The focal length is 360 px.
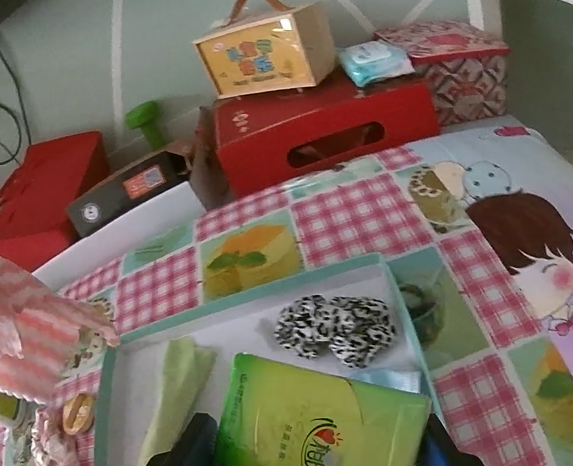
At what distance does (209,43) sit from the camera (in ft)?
1.824

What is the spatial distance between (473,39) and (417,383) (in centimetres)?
61.4

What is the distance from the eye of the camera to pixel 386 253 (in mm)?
336

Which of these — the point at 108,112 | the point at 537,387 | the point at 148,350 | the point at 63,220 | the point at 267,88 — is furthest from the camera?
the point at 108,112

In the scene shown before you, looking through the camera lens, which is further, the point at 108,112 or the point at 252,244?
the point at 108,112

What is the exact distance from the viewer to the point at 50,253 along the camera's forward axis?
1.699 ft

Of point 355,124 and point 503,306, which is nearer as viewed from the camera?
point 503,306

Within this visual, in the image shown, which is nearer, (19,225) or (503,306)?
(503,306)

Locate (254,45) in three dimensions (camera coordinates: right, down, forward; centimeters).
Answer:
(-5.5, -30.9, 53.3)

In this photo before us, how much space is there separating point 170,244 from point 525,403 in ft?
1.399

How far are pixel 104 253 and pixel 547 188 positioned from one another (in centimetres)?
60.5

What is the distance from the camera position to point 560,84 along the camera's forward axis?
736mm

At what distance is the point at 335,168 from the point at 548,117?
0.800m

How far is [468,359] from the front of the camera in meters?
0.236

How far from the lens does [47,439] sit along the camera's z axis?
0.945 ft

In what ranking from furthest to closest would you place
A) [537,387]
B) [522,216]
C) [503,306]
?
1. [522,216]
2. [503,306]
3. [537,387]

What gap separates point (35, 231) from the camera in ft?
1.605

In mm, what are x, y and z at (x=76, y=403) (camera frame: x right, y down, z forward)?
(-236, 169, 315)

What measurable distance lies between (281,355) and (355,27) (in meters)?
0.658

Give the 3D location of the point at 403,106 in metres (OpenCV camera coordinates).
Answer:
(0.168, -0.199, 0.507)

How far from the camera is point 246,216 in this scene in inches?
17.27

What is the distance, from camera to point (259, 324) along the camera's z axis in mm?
321

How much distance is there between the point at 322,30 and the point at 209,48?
0.187 m
